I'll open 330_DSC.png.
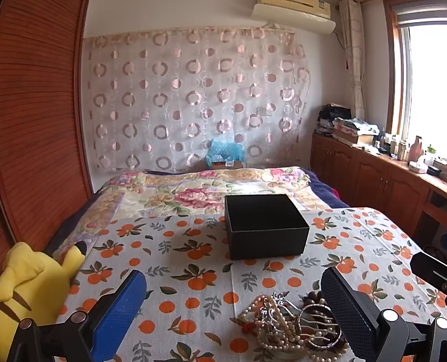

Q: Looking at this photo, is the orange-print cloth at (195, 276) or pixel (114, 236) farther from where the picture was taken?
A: pixel (114, 236)
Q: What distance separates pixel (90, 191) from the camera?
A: 123 cm
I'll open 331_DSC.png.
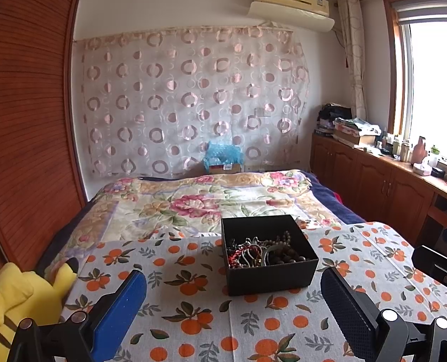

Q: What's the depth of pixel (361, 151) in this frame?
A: 150 cm
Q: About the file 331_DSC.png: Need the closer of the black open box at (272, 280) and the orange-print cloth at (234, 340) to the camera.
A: the orange-print cloth
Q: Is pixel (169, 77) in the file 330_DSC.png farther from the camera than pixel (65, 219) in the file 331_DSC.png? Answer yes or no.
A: yes
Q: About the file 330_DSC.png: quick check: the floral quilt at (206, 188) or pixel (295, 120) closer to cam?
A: the floral quilt at (206, 188)
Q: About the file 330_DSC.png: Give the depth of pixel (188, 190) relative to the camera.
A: 133 cm
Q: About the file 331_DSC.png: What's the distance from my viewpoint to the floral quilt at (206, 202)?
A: 119 cm
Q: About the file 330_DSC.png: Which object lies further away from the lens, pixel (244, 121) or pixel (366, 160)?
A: pixel (244, 121)
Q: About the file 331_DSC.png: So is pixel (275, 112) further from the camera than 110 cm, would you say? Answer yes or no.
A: yes
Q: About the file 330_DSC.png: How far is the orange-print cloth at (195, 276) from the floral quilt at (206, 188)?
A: 106 cm
